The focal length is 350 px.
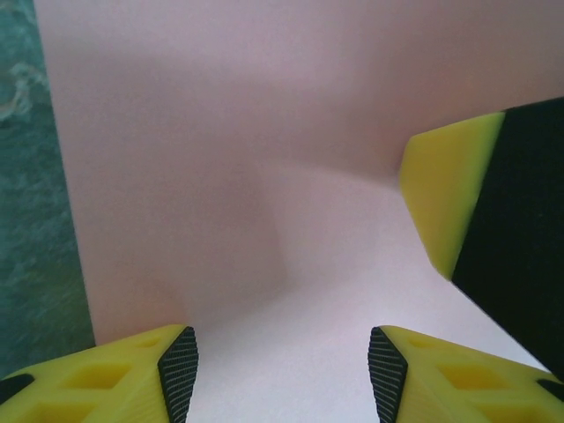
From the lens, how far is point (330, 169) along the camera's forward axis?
0.360ft

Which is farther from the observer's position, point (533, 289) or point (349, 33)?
point (349, 33)

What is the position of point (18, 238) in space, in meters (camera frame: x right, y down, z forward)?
(-0.055, 0.005, 0.073)

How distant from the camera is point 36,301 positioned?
0.076 meters

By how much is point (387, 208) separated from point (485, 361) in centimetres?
6.4

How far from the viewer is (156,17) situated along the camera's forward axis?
7.9 centimetres

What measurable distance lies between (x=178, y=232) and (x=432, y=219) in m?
0.063

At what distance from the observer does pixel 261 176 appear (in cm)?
9.8

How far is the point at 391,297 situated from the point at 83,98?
118 millimetres

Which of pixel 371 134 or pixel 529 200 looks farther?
pixel 371 134

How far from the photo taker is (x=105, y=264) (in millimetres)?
81

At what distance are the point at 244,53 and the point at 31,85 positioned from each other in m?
0.049

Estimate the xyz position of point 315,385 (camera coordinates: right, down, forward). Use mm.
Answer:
(13, 60, 120)

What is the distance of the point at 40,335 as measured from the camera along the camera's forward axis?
7.7 centimetres

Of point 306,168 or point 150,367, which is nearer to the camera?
point 150,367

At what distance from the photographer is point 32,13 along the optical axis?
0.224ft

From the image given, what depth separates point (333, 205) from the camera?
0.112 metres

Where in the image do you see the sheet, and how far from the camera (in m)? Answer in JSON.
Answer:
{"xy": [264, 176], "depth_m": 0.099}
